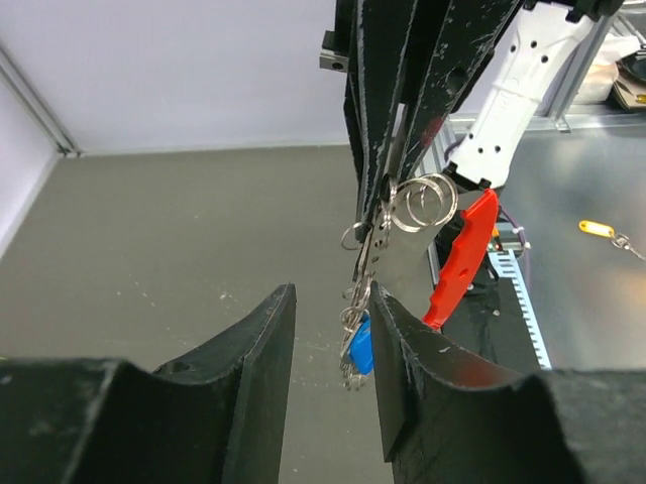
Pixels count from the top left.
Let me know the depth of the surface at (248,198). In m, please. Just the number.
0.703

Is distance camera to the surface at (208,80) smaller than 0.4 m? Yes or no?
no

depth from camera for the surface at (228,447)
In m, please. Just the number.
0.063

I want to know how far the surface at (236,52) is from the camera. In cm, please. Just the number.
69.0

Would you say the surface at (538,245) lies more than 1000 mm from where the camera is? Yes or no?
no

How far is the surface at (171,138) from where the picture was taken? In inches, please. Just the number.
33.1

